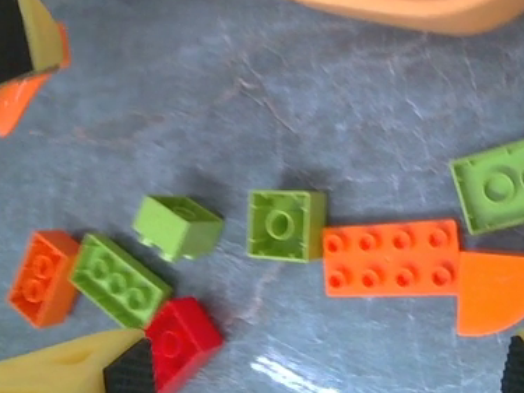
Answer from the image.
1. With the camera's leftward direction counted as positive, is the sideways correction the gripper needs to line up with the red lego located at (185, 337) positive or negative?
positive
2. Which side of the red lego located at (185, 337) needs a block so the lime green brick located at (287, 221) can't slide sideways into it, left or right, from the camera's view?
right
